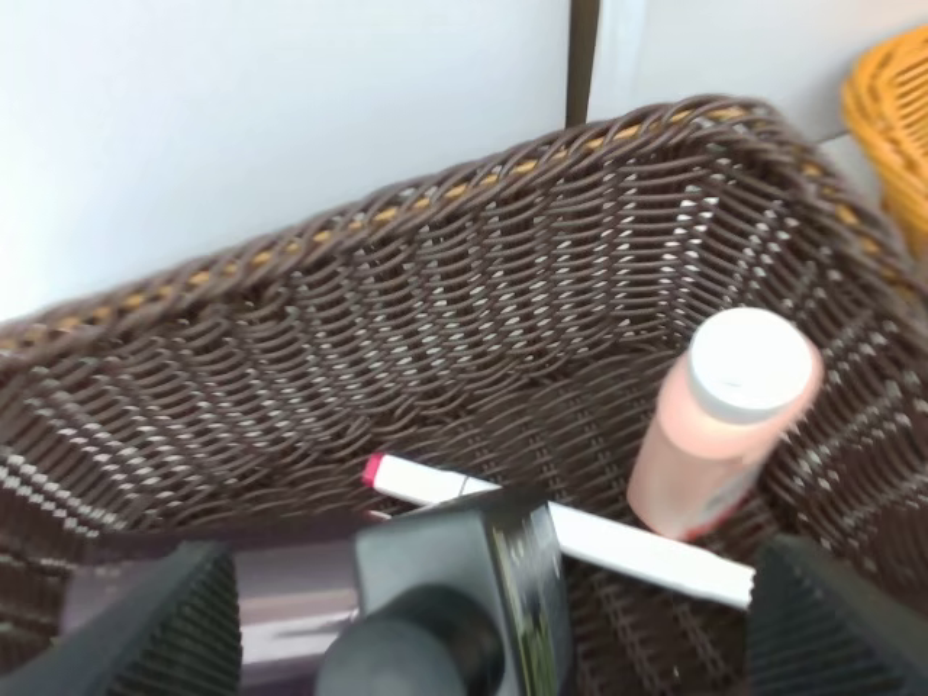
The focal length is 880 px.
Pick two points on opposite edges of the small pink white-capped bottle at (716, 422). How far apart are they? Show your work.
Real size ≈ 3.5 cm
Opposite edges: (663, 385), (766, 458)
Size in the image = √((766 - 663)² + (458 - 385)²) = 126 px
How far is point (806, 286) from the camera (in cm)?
28.6
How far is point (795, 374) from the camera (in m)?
0.22
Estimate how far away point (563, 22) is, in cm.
28.7
